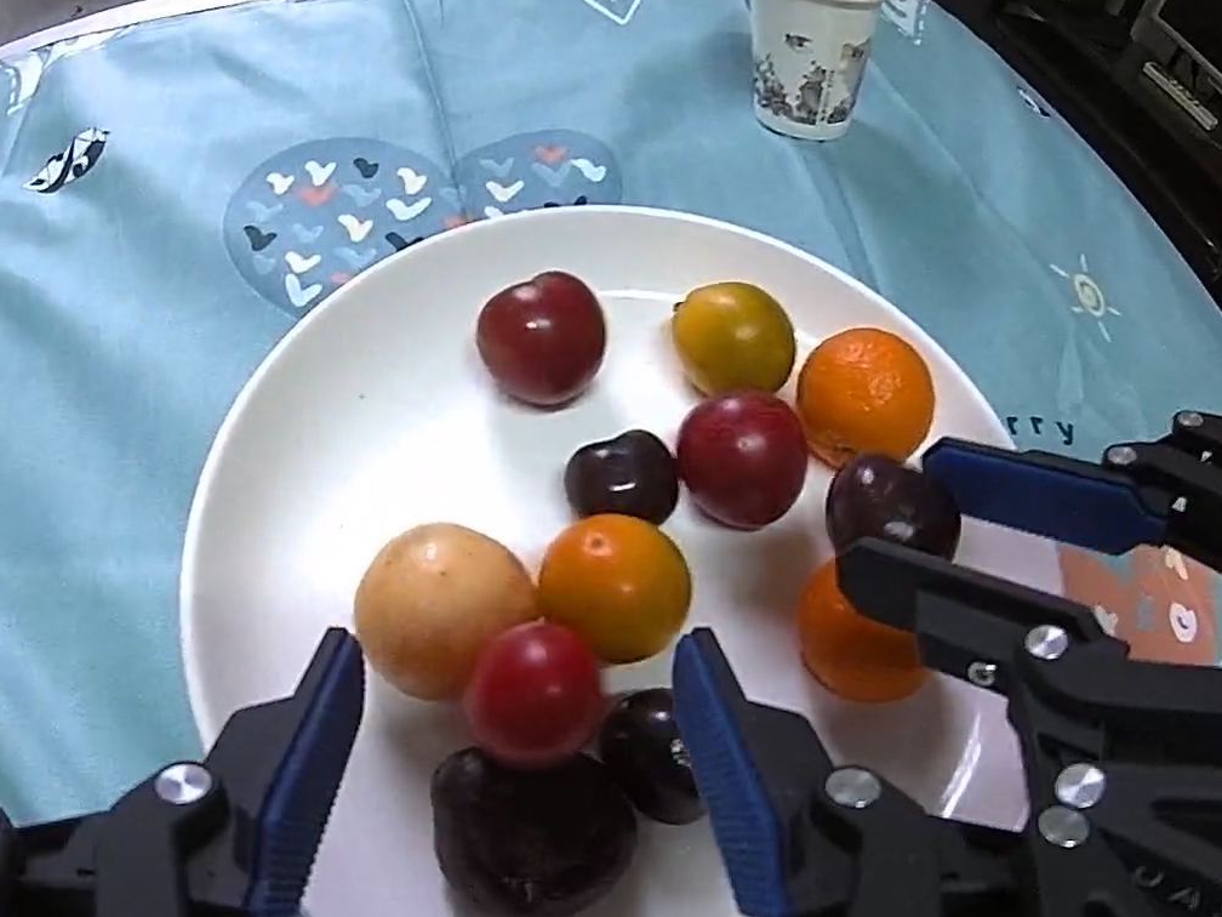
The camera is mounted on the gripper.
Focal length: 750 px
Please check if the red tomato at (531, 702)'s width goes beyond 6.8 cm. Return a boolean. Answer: False
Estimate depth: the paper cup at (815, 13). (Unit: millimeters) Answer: Looks like 276 mm.
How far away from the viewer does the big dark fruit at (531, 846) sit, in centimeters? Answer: Looks like 14.8 cm.
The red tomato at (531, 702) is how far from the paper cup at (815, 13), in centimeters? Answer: It's about 31.0 cm.
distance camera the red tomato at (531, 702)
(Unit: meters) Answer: Roughly 0.150 m.
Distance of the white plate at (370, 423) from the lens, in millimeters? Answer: Somewhere near 222 mm.
